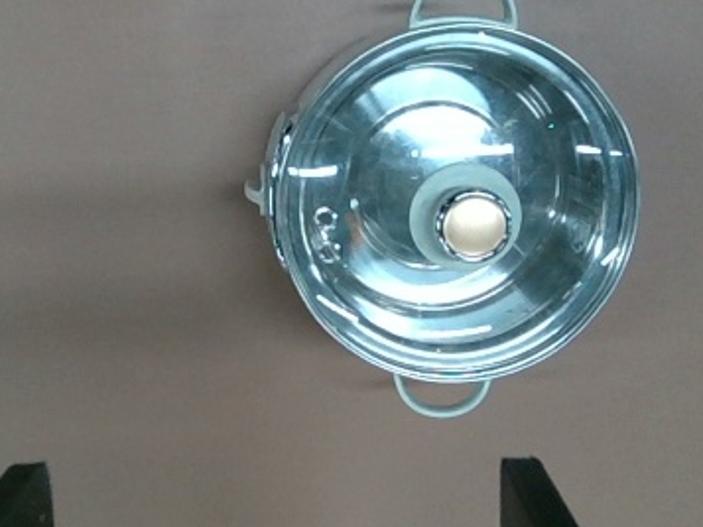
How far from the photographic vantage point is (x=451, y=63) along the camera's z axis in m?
0.540

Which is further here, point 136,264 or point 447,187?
point 136,264

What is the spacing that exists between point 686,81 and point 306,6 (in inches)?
12.56

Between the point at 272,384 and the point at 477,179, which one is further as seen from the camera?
the point at 272,384

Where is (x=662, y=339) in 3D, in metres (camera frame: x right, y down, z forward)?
(0.271, 0.065, 0.680)

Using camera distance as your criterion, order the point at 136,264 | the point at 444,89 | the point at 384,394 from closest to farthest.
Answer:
the point at 444,89
the point at 136,264
the point at 384,394

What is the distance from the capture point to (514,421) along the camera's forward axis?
2.270 ft

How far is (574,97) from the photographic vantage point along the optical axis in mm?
504

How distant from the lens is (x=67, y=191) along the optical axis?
619 millimetres

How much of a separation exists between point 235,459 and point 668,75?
49.3cm

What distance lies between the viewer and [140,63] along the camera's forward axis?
1.959 feet

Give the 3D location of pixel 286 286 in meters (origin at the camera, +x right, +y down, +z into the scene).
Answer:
(-0.055, 0.018, 0.649)

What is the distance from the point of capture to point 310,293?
51.7 centimetres

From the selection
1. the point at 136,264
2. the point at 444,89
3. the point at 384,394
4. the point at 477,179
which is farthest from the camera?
the point at 384,394

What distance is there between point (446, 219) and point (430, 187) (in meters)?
0.025

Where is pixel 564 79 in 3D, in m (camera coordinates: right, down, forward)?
(0.140, -0.122, 0.498)

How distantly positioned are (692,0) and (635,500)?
0.442 m

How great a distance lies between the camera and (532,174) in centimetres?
57.7

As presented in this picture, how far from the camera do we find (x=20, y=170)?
0.613 metres

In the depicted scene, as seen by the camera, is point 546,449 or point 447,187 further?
point 546,449

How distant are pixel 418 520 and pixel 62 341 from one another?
353 millimetres

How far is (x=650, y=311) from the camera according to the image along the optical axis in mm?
673

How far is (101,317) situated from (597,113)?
42.8 centimetres
